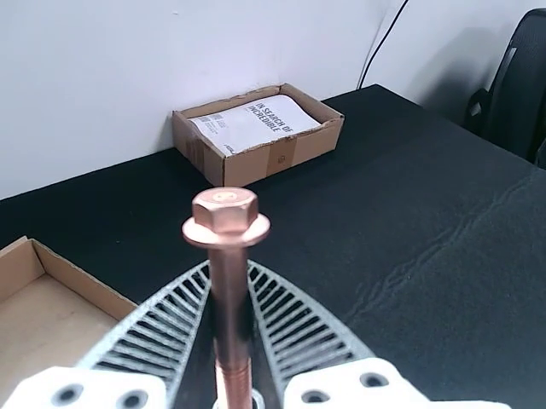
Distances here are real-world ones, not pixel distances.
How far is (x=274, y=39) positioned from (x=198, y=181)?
10.59 inches

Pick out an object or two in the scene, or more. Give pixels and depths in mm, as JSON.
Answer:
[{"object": "copper bolt", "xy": [226, 224], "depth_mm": 96}]

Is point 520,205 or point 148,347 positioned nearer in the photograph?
point 148,347

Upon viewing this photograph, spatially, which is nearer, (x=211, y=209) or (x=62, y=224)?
(x=211, y=209)

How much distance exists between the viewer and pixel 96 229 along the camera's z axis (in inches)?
17.92

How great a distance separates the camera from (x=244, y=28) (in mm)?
577

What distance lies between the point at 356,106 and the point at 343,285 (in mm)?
464

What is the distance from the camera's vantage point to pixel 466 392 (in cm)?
35.7

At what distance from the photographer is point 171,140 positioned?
60.9 centimetres

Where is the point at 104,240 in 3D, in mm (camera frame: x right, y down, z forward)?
(-182, 49, 444)

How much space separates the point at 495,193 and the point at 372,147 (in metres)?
0.199

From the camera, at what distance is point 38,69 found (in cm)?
43.1

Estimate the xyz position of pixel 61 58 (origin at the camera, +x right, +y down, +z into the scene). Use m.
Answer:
(-0.228, -0.157, 0.439)

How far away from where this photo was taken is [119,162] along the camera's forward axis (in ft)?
1.874

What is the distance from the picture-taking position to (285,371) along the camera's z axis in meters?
0.080

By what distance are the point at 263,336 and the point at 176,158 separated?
1.693ft

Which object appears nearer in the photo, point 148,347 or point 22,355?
point 148,347

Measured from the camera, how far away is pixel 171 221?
18.92 inches
